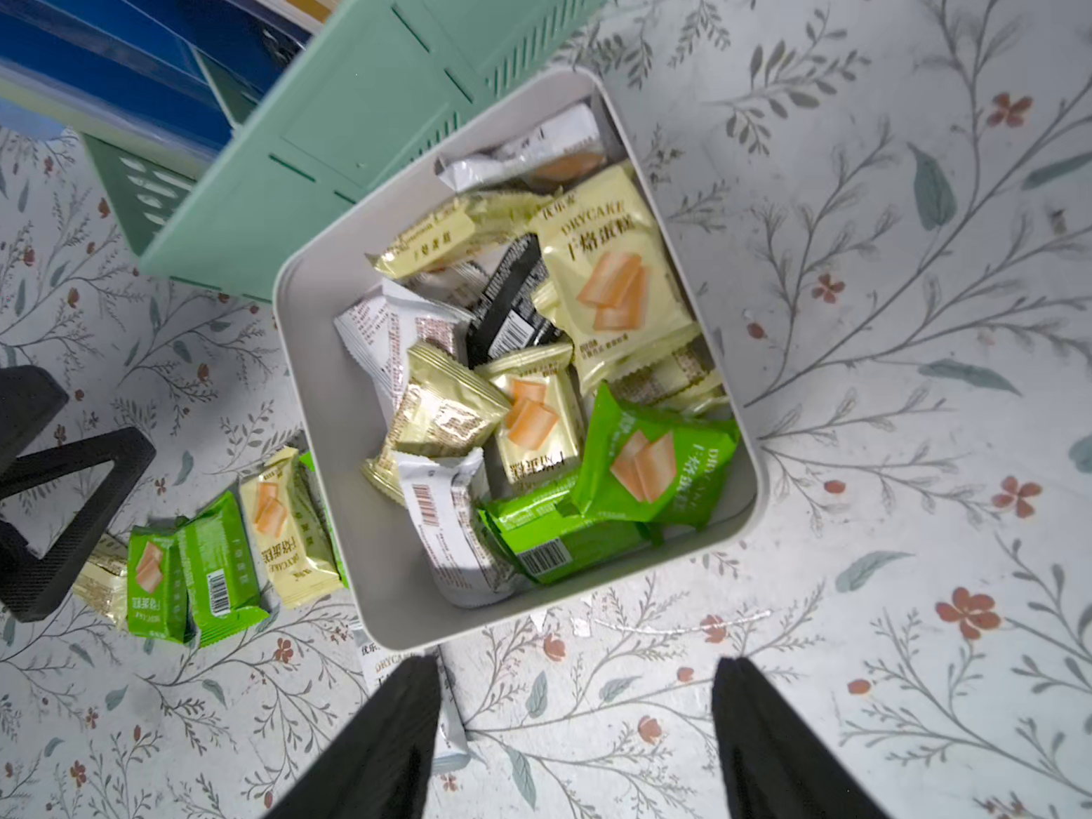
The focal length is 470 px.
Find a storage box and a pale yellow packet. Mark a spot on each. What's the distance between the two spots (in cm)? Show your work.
Storage box: pixel (327, 276), depth ~ 25.0 cm
Pale yellow packet: pixel (289, 539), depth ~ 28.4 cm
Gap in the image plane ~ 14.4 cm
Depth gap = 28.4 - 25.0 = 3.4 cm
Total distance = sqrt(gap in the image plane**2 + depth gap**2) = sqrt(14.4**2 + 3.4**2) = 14.8 cm
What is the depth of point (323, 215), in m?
0.255
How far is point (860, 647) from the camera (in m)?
0.200
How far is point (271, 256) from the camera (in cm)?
25.8
